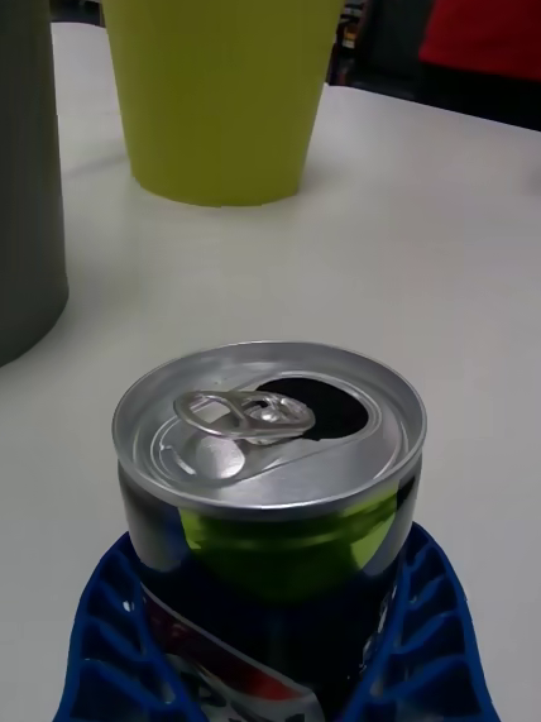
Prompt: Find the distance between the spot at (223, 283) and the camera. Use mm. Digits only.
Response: 316

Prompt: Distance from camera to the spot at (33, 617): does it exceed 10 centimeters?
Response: Yes.

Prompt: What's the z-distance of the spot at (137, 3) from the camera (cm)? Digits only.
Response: 32.0

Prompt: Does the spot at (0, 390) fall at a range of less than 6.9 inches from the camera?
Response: No.

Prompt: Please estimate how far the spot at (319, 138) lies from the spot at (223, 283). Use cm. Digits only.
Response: 35.0

